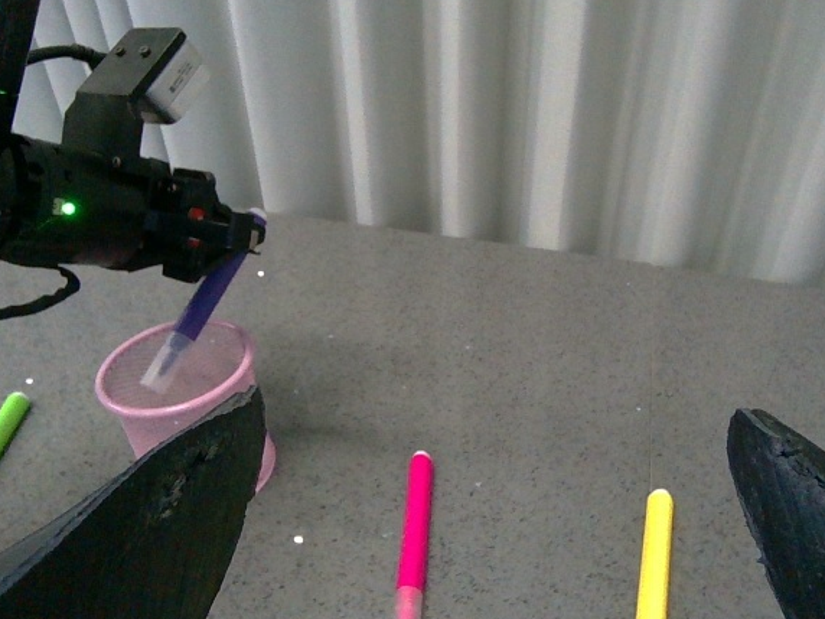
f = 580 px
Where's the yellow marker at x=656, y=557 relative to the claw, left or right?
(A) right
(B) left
(A) right

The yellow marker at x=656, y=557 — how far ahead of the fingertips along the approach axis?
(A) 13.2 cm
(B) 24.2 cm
(A) 13.2 cm

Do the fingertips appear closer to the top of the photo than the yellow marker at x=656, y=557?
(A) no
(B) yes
(B) yes

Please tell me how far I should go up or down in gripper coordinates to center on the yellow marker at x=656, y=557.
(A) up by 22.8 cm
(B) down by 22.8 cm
(B) down by 22.8 cm

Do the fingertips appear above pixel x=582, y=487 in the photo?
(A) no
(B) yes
(B) yes

